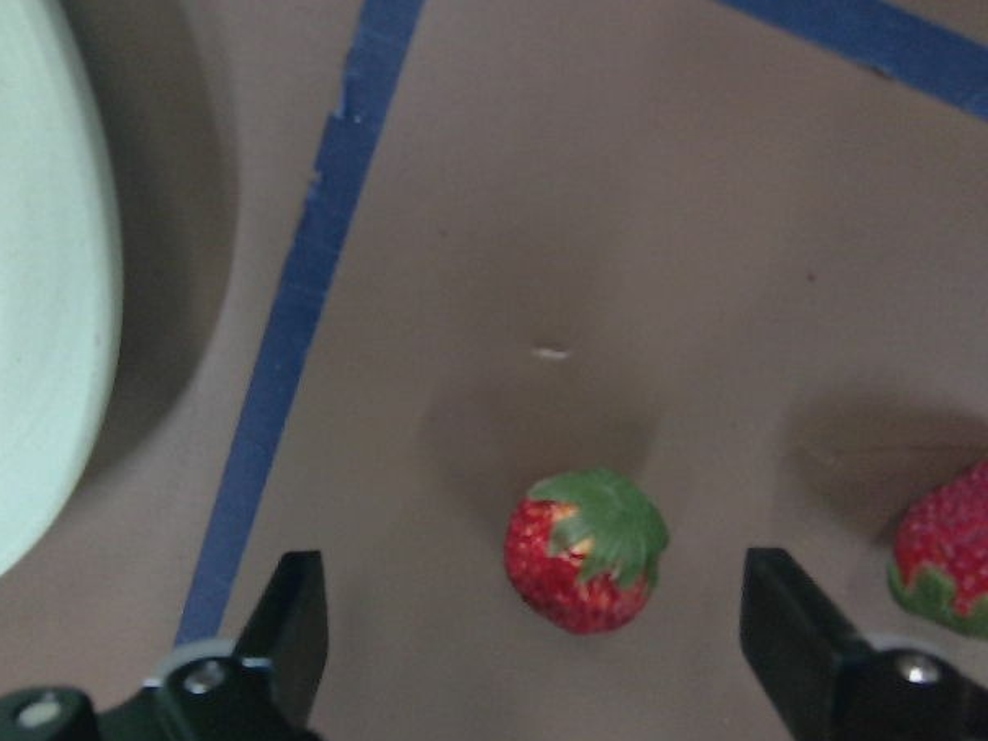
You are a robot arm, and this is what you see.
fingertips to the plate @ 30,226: 12 cm
